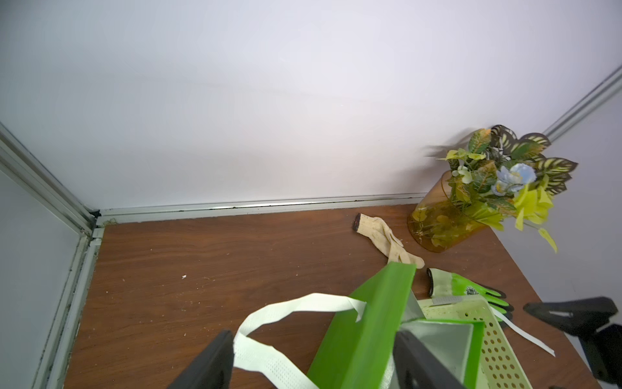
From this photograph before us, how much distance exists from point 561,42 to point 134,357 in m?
0.958

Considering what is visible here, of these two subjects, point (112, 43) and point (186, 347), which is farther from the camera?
point (186, 347)

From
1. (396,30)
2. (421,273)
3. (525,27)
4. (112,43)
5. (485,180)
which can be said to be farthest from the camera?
(421,273)

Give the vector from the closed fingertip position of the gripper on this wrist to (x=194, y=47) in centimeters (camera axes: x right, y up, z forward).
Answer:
(-16.5, 26.5, 21.3)

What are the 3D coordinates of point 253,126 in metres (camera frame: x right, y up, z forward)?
(-0.114, 0.152, 0.428)

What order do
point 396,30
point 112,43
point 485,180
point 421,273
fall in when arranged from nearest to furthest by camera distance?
point 112,43 < point 396,30 < point 485,180 < point 421,273

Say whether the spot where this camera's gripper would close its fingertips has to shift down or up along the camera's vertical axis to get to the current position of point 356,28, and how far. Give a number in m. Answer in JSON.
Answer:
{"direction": "up", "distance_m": 0.306}

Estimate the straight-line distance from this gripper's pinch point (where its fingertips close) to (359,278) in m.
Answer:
0.472

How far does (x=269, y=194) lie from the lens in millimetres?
595

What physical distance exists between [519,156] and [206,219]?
0.763 meters

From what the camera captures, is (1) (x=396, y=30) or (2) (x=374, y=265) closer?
(1) (x=396, y=30)

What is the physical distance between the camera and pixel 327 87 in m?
0.393

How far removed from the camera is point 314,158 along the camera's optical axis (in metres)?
0.528

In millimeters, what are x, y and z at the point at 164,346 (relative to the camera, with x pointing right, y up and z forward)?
(-263, -228, 388)

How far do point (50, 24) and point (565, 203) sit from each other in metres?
1.124

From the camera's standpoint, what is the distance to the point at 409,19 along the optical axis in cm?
33.4

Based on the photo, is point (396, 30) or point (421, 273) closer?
point (396, 30)

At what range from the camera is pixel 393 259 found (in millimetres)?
575

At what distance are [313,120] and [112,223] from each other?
1.608 ft

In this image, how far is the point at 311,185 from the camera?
23.86 inches

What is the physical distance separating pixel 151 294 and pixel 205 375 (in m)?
0.467

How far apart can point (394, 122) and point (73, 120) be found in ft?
1.931

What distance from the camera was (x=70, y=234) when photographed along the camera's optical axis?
1.438ft

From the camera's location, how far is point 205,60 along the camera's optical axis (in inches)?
12.73

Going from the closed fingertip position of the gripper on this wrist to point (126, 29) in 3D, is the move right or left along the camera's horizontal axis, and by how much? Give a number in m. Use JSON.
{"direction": "left", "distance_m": 0.237}

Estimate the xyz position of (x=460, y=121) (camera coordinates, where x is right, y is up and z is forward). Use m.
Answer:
(0.367, 0.202, 0.536)

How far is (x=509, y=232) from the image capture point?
29.94 inches
